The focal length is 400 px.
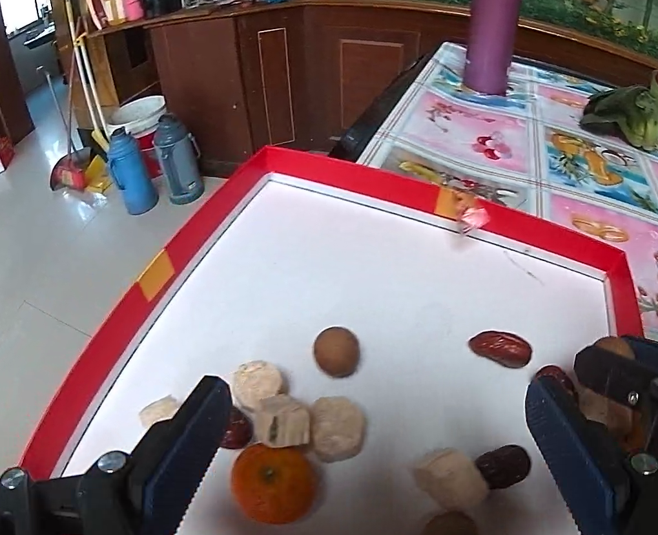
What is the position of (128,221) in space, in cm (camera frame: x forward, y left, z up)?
(151.5, 85.1, 19.3)

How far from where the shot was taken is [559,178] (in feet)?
1.034

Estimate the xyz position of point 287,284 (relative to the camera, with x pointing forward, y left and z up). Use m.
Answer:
(0.222, 0.023, -0.009)

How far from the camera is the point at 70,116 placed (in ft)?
5.405

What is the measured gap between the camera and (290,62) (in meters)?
1.321

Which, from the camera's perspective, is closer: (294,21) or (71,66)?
(294,21)

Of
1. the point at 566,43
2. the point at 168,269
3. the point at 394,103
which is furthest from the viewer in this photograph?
the point at 566,43

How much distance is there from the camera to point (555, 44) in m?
0.964

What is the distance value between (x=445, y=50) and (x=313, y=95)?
3.192 feet

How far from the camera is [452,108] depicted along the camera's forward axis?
412mm

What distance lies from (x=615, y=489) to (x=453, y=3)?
1382mm

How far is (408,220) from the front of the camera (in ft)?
0.852

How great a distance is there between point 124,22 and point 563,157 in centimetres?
170.6

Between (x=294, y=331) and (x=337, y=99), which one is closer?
(x=294, y=331)

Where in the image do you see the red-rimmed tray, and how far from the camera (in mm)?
[614,262], 214 mm

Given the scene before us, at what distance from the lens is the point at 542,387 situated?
94 mm

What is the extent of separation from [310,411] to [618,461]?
11.8 centimetres

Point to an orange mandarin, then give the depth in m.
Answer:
[273, 484], 0.123 m

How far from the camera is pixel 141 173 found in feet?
4.731
